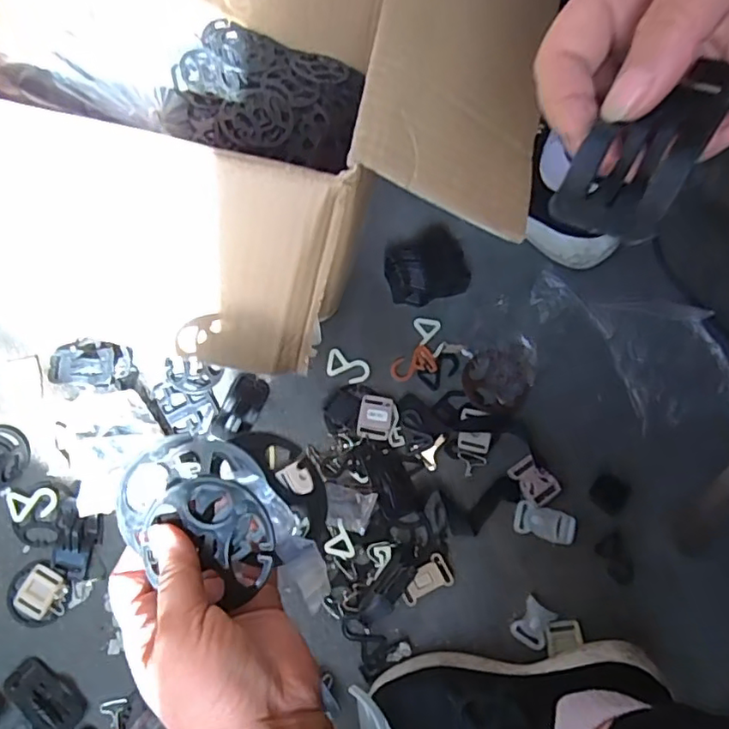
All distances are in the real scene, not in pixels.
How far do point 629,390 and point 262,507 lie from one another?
46.8 cm

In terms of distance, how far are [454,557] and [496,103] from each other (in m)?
0.373

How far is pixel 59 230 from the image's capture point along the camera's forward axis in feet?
1.318

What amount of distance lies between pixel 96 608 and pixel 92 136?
0.388 m

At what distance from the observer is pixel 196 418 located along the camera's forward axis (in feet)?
1.793

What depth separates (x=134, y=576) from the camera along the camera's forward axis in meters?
0.261

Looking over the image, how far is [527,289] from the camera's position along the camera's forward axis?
2.078 feet

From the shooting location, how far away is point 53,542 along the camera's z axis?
49.4 centimetres

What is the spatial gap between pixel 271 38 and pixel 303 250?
0.369 m

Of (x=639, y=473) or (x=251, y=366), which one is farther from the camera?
(x=639, y=473)

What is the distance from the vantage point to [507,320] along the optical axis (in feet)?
2.045

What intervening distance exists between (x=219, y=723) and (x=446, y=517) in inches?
14.65

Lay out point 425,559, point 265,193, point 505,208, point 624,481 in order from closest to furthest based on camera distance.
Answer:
point 265,193 < point 505,208 < point 425,559 < point 624,481

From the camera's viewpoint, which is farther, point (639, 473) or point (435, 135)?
point (639, 473)

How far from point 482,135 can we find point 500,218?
0.180 ft

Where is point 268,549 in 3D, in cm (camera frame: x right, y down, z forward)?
(-4.5, 8.7, 26.1)

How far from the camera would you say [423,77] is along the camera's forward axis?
39.2 centimetres

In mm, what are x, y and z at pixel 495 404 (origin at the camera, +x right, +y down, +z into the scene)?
(126, 42, 593)

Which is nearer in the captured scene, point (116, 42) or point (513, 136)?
point (513, 136)

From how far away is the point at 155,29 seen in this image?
61.5 cm

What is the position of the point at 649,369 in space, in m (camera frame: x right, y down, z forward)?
(0.281, 0.009, 0.624)

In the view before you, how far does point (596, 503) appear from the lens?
0.577 m

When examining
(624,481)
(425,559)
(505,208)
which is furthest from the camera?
(624,481)
